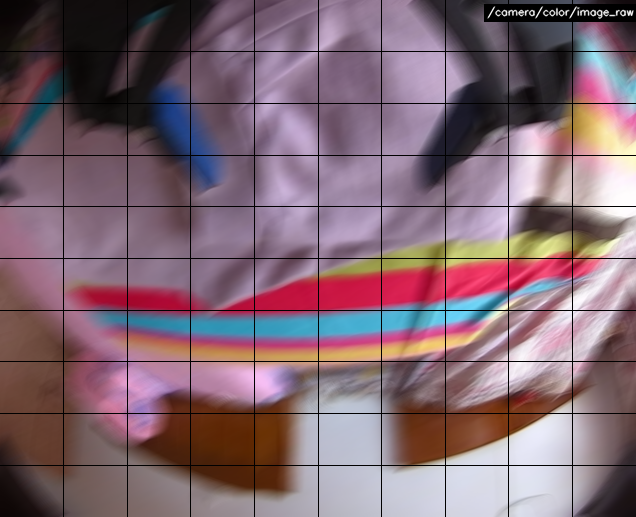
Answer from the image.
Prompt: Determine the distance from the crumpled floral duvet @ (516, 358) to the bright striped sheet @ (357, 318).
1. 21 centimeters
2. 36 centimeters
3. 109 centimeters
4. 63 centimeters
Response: 3.

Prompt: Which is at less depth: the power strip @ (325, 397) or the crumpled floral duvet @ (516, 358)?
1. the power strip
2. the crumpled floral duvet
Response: 2.

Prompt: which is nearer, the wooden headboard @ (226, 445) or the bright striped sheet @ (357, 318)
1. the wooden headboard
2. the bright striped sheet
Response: 2.

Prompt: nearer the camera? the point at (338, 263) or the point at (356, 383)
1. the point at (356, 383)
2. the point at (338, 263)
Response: 2.

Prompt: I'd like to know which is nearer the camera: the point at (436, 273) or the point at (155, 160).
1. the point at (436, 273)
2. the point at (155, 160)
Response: 2.

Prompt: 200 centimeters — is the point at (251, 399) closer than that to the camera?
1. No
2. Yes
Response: 2.

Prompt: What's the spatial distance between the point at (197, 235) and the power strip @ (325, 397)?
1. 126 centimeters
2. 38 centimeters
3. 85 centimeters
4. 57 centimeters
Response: 1.

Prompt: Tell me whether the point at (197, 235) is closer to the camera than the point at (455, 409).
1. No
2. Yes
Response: 2.

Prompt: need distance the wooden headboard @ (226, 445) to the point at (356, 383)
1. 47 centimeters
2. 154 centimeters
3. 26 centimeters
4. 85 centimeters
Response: 4.

